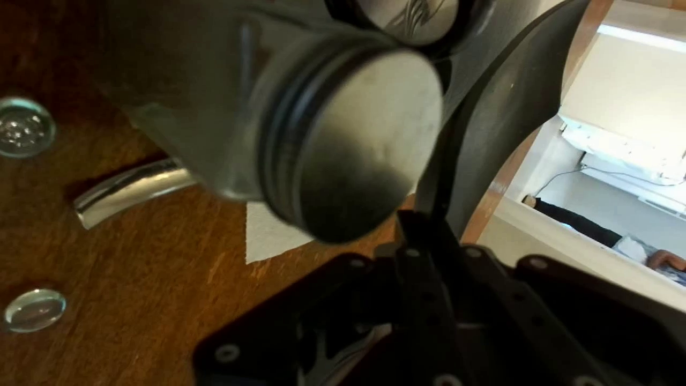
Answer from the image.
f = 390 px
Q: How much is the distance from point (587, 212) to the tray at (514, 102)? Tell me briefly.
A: Approximately 4538 mm.
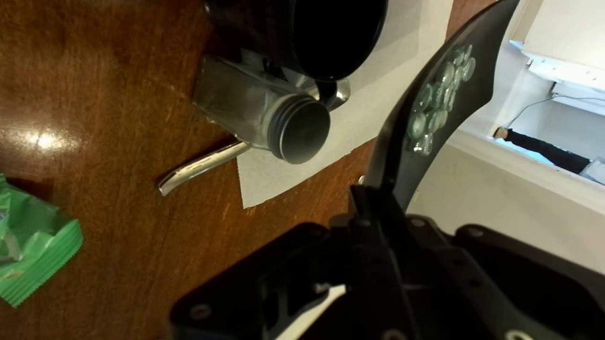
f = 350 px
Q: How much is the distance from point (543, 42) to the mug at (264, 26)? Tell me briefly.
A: Approximately 2811 mm.
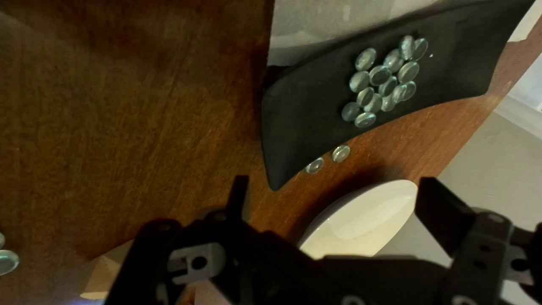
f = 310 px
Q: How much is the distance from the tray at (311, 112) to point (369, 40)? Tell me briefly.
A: Approximately 67 mm.
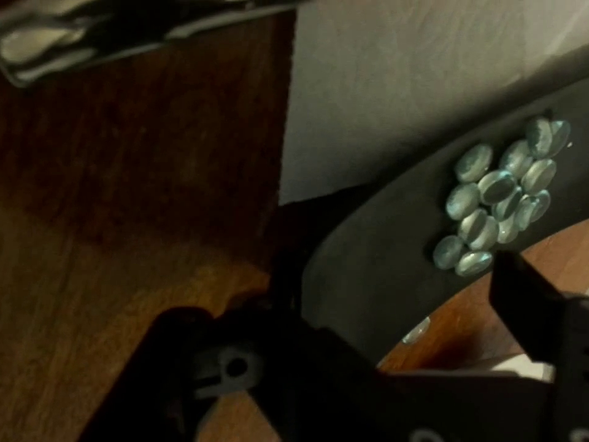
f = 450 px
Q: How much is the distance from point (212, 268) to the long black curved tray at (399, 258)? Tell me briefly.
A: Approximately 80 mm.
